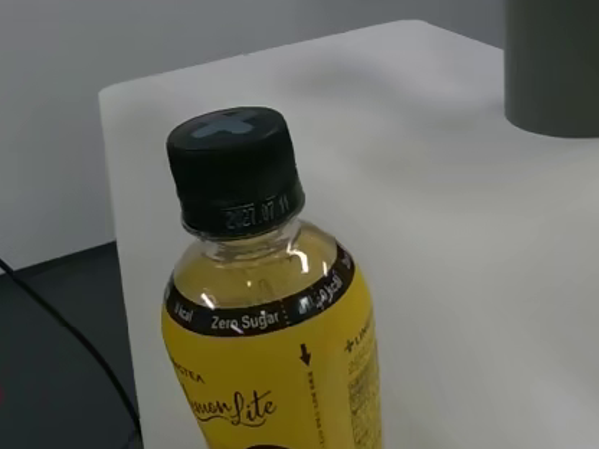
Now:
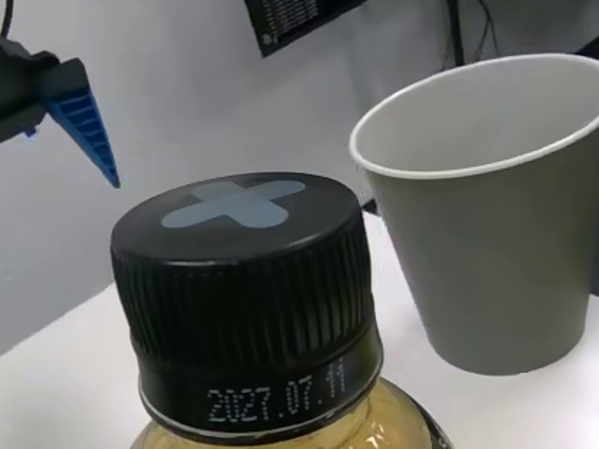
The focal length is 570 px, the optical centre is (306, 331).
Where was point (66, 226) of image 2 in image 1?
[203, 50]
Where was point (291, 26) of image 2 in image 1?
out of view
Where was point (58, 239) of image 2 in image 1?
[192, 60]
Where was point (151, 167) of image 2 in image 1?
[295, 22]
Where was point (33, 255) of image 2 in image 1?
[167, 67]
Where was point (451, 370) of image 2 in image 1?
[516, 129]
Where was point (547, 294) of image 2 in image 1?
out of view
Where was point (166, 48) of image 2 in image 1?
out of view
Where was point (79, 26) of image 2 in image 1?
out of view
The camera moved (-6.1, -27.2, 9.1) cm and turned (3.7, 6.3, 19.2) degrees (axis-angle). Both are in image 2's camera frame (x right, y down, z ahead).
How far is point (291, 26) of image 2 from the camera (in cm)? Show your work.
In image 1: out of view, so can't triangulate
Estimated depth: about 149.1 cm
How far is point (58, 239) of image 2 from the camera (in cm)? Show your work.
In image 1: (192, 60)
Lens distortion: small
Without the rotation = (192, 60) rotated by (-3.7, -6.3, -19.2) degrees = (51, 157)
Parallax in y = 157 - 239 = -82 px
Pixels from centre = 157 - 331 = -174 px
Depth = (focal length * move down - pixels from centre * move ahead) / parallax = (570 * (-27.2) - (-174) * 9.1) / (-82) = (-15504 - (-1583.4)) / (-82) = -13920.6 / (-82) = 169.8 cm
